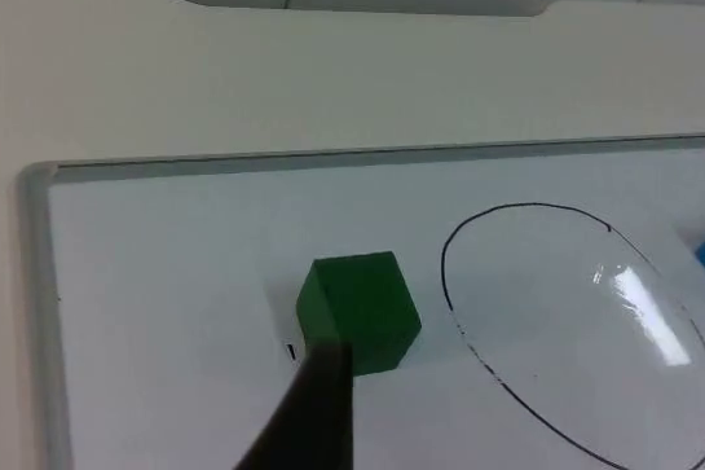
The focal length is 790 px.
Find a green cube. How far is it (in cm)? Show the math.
Position in the image: (353, 301)
Edges: (349, 257), (367, 373)
Apparent span = √((367 − 349)² + (373 − 257)²) = 117 px
Real span ≈ 6.6 cm
Depth = focal length × real span / apparent span = 790 × 6.6 / 117 = 44.6 cm
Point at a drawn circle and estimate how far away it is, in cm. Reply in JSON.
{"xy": [523, 231], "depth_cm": 56.9}
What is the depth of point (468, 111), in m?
0.653
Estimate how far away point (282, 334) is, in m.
0.456
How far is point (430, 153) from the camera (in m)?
0.597
